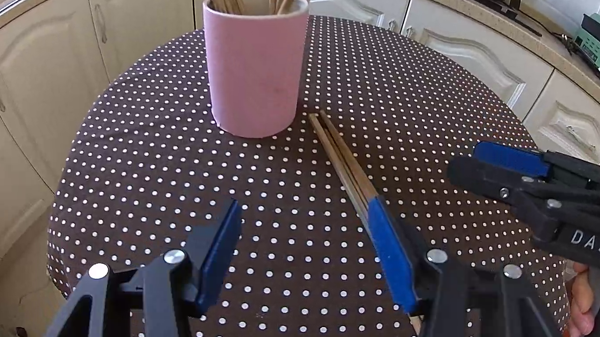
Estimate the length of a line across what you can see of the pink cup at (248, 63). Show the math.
Physical span ≈ 7.4 cm
Edge pixels: (207, 63), (302, 63)
Apparent span = 302 - 207 = 95 px
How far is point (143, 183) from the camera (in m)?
0.18
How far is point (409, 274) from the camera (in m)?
0.07
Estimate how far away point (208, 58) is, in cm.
19.8
